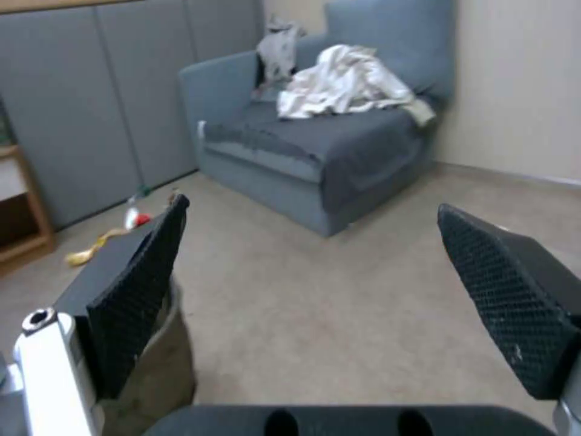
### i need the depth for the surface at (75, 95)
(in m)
Approximately 1.615 m.

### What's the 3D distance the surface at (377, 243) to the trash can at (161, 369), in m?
Roughly 0.759 m.

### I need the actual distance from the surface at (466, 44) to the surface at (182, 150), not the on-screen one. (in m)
Straight line: 1.690 m.

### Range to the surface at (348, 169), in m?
Its depth is about 1.031 m.

